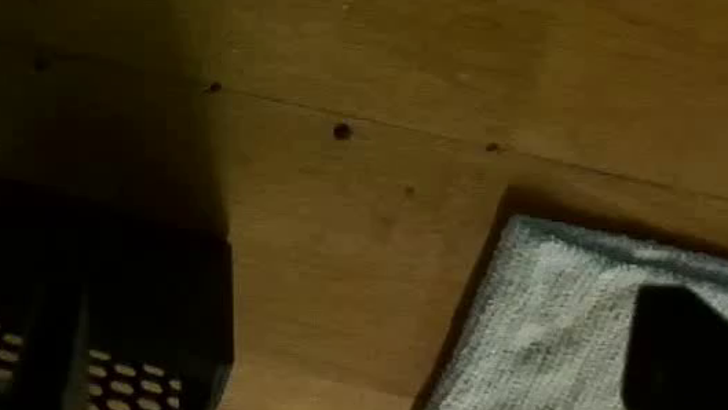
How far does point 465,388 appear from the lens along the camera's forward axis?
0.590 m

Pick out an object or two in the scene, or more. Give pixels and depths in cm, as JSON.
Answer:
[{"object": "box", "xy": [147, 271], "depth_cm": 47.7}, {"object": "towel", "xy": [525, 407], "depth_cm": 59.9}]

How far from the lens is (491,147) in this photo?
54.0 cm

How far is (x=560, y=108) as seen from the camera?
0.536 m

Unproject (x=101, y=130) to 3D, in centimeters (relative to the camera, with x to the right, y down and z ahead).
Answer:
(-13.6, -3.9, 51.2)

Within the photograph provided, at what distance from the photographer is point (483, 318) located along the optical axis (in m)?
0.573

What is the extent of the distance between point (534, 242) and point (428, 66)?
111 mm

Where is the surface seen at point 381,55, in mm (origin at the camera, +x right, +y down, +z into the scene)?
(8, -75, 514)

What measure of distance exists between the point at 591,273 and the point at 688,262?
0.050m

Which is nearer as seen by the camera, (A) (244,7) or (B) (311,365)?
(A) (244,7)

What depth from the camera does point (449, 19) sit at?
1.680 feet

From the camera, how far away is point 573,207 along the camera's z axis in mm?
558

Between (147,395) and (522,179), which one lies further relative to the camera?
(522,179)

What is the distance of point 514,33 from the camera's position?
519 millimetres

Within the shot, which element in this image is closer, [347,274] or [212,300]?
[212,300]

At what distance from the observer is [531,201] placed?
55.4 centimetres

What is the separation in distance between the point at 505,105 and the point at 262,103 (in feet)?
0.402

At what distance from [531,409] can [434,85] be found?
7.84 inches
